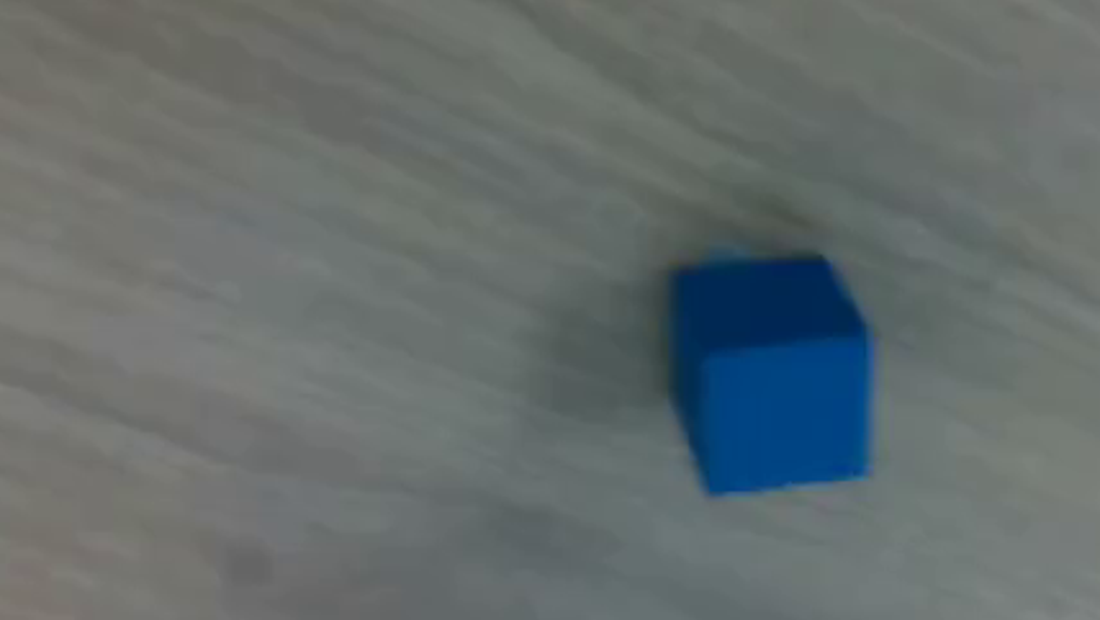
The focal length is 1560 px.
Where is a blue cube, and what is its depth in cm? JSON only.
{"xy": [774, 351], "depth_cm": 22.1}
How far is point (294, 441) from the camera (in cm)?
24.5
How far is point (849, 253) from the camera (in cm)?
24.6
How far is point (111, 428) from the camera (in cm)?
23.9
